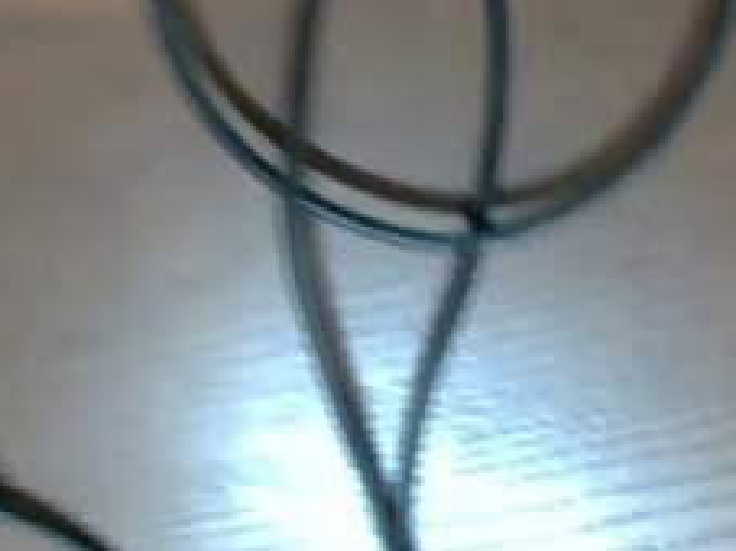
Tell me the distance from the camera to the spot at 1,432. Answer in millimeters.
274

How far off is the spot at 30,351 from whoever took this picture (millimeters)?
268

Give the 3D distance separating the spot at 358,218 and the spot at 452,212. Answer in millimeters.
24

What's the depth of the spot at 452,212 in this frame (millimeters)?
254

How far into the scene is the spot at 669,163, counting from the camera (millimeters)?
248

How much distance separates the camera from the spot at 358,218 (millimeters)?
246

